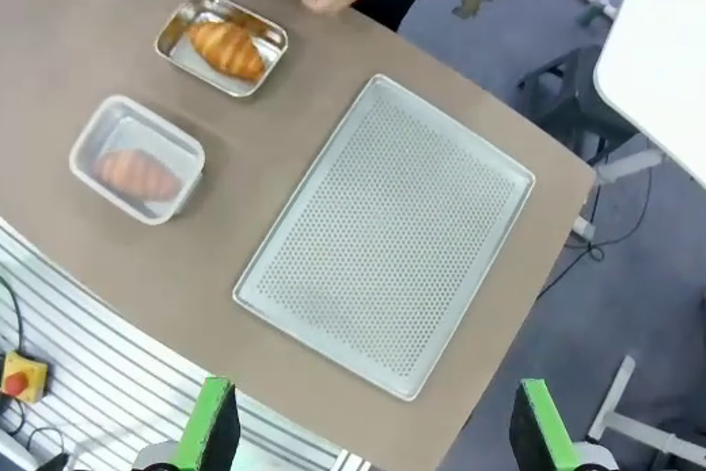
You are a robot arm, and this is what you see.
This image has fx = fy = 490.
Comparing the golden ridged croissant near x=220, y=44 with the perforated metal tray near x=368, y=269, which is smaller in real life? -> The golden ridged croissant.
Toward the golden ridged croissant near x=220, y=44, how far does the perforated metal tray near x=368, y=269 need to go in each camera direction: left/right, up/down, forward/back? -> 21.7 cm left, then 33.0 cm up, then 6.2 cm back.
